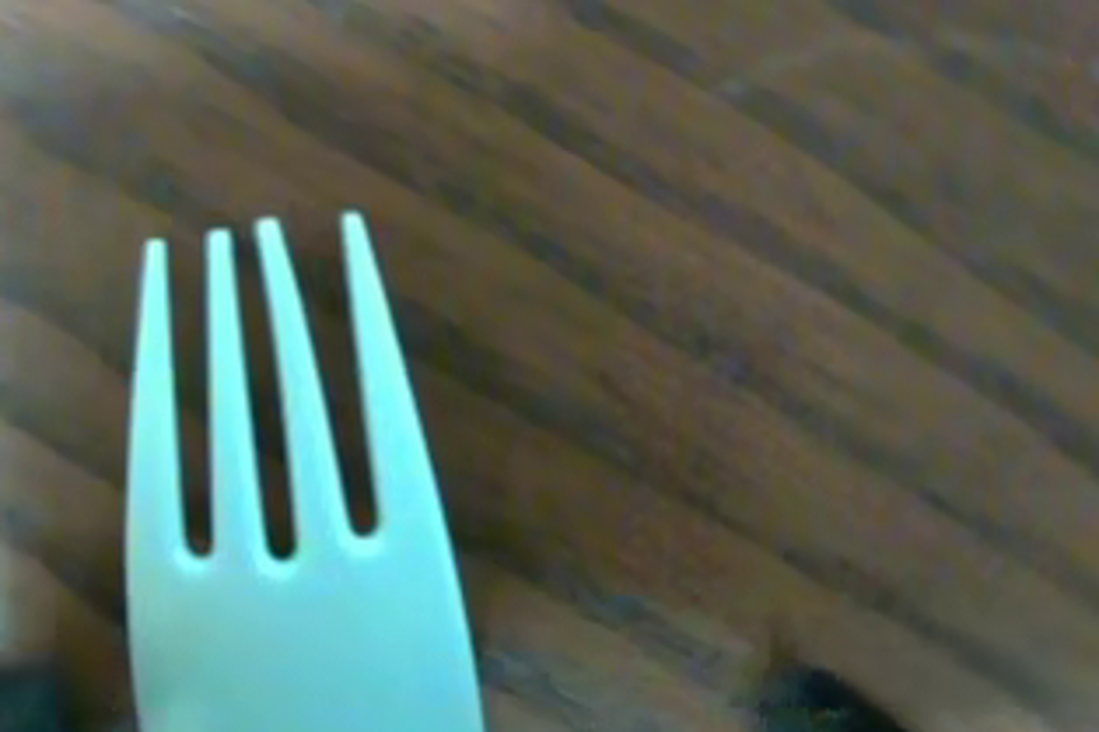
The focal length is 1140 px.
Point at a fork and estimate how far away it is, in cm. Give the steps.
Pixel: (309, 712)
Endpoints: (131, 622), (453, 572)
Apparent size = sqrt((453 - 131)^2 + (622 - 572)^2) = 326 px
Actual size ≈ 2.4 cm
Distance from the camera = focal length * actual size / apparent size = 1140 * 2.4 / 326 = 8.4 cm
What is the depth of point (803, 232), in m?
0.090
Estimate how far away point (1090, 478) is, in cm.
9.4
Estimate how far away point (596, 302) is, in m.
0.091
